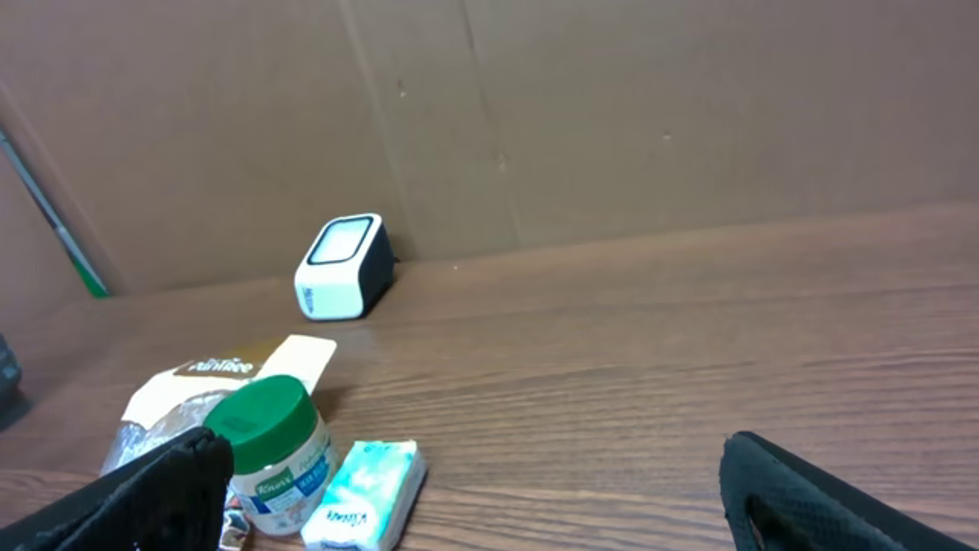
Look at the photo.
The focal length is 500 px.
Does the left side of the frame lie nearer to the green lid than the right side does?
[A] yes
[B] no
[A] yes
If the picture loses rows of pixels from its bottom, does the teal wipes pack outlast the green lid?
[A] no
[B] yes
[A] no
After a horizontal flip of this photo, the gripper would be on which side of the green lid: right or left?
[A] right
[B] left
[B] left
